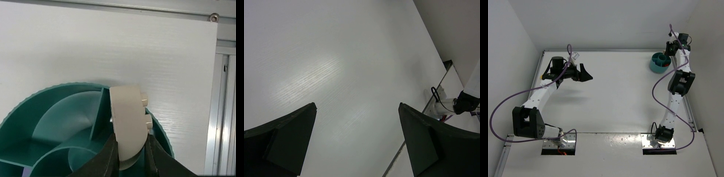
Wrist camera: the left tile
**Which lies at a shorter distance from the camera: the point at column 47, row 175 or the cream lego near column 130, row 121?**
the cream lego near column 130, row 121

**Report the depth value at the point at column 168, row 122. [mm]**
256 millimeters

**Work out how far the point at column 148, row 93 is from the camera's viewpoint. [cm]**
25.9 centimeters

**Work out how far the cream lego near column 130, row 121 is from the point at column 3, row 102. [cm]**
19.8 centimeters

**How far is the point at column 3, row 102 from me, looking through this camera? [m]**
0.269 meters

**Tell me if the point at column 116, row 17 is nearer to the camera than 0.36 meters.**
yes

